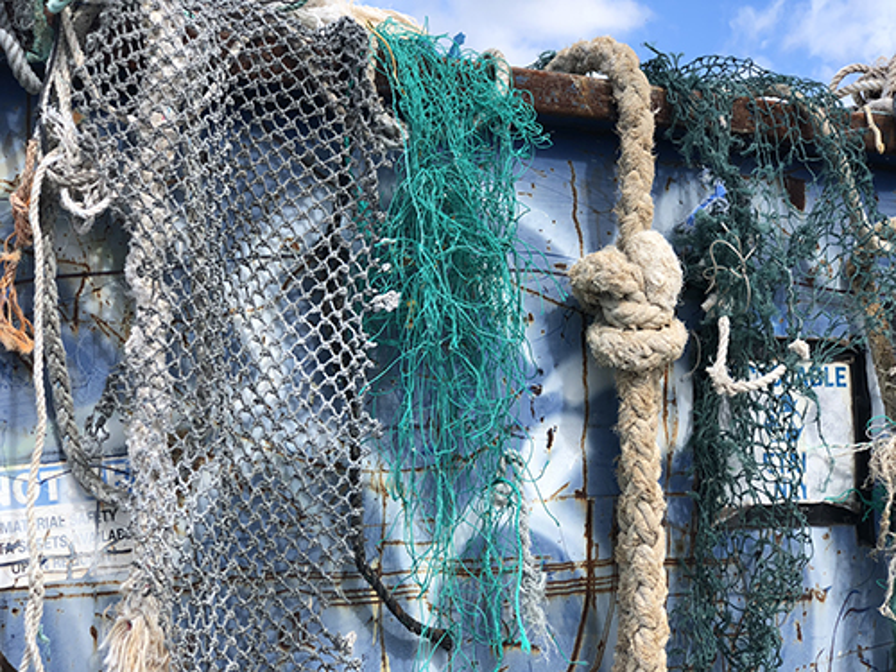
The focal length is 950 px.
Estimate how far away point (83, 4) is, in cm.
141.5
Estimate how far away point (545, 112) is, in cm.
166.3
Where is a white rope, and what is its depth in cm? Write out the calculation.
Pixel: (753, 382)
Endpoints: (706, 368), (810, 355)
Apparent size = √((810 − 706)² + (368 − 355)²) = 105 px
Actual size ≈ 18.0 cm
Depth = focal length × actual size / apparent size = 950 × 18.0 / 105 = 162.9 cm
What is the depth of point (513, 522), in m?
1.599
